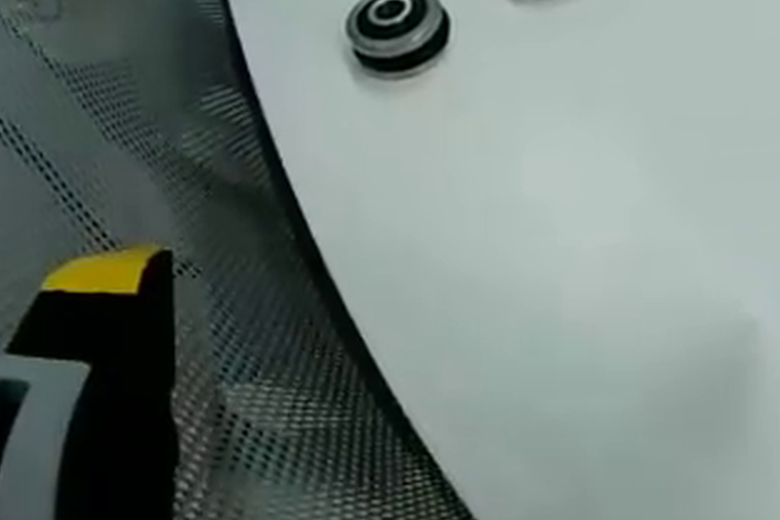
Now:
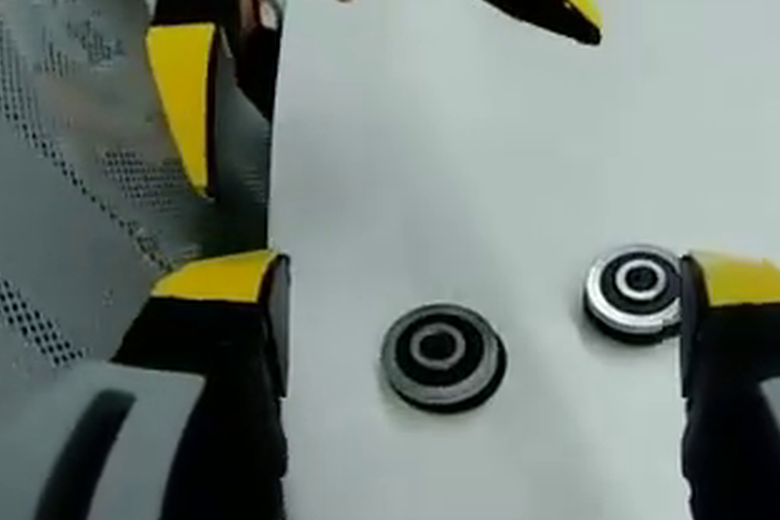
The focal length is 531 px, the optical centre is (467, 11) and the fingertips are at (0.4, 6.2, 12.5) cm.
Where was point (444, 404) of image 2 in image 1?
[404, 56]
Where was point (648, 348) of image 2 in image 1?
out of view
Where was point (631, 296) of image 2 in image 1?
out of view
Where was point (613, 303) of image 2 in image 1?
out of view
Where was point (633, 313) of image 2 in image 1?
out of view
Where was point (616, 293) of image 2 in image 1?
out of view
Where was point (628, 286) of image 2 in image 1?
out of view
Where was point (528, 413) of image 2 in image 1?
[475, 51]
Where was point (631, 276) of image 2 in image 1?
out of view
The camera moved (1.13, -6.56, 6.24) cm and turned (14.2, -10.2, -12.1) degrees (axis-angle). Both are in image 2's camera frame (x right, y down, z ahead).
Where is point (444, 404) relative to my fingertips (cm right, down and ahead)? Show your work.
In image 1: (404, 56)
Lens distortion: too large to triangulate
Estimated depth ≈ 14.4 cm
Right of the camera ≈ -0.8 cm
Down from the camera ≈ 13.4 cm
From the fingertips = (right, down, depth) − fingertips = (-0.8, 13.4, 14.4) − (0.4, 6.2, 12.5) = (-1.2, 7.2, 1.9) cm
Between the fingers? no
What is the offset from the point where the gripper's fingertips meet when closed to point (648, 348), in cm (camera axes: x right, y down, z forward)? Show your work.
In image 1: out of view, so can't triangulate
Estimated depth ≈ 16.2 cm
Right of the camera ≈ 6.8 cm
Down from the camera ≈ 12.7 cm
From the fingertips = (right, down, depth) − fingertips = (6.8, 12.7, 16.2) − (0.4, 6.2, 12.5) = (6.4, 6.5, 3.7) cm
Between the fingers? no
